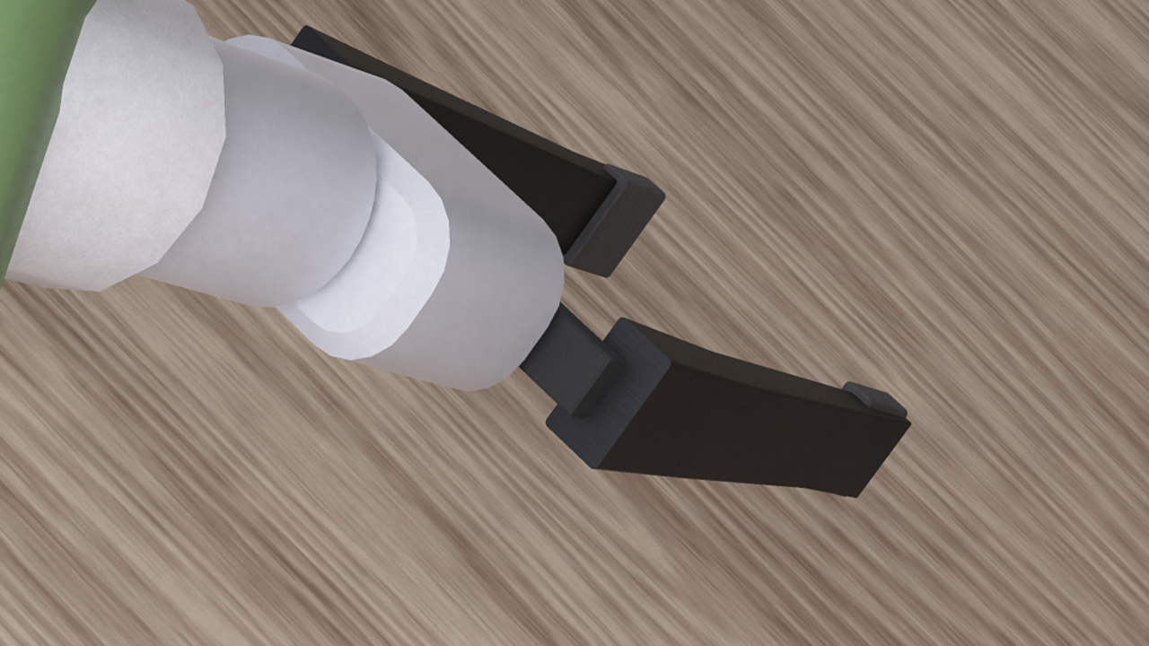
Is the spot at (555, 615) less than 170cm from the camera?
yes
What's the distance from my viewpoint to the spot at (203, 6)?
~119.7cm
Which is further into the scene, the spot at (699, 510) or the spot at (77, 244)?
the spot at (699, 510)
